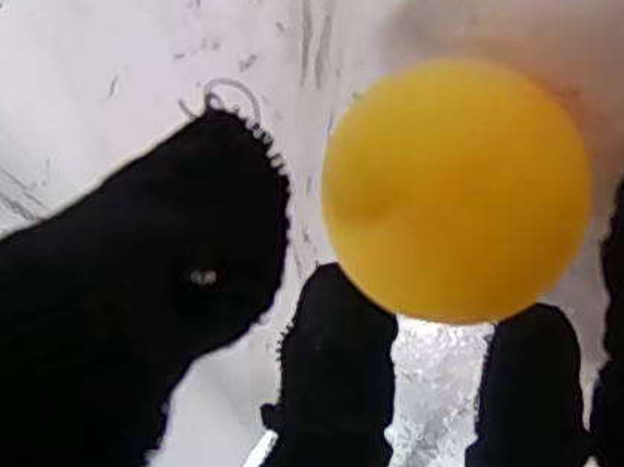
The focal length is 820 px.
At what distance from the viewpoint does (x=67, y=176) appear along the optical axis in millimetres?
288

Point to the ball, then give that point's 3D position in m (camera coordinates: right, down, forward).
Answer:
(456, 189), at (0.019, -0.006, 0.106)

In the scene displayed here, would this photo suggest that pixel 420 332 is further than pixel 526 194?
Yes

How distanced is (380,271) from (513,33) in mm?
40

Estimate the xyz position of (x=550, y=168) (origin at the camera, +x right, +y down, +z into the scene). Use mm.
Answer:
(32, -9, 106)

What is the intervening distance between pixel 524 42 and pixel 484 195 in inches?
1.06

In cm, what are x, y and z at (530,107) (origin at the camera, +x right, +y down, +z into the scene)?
(3.0, -1.7, 10.7)

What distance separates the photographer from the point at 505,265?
10.9 centimetres

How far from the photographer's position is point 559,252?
0.364 feet

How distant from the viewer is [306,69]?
156mm

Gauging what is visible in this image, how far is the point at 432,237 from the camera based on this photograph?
0.11m

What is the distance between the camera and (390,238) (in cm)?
11.0

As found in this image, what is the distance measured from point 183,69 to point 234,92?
14mm

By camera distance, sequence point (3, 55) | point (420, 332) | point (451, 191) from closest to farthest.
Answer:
1. point (451, 191)
2. point (420, 332)
3. point (3, 55)

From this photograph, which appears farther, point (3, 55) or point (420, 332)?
point (3, 55)

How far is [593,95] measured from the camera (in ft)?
0.38

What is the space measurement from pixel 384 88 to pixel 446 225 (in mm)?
21

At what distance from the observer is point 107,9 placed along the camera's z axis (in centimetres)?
18.8
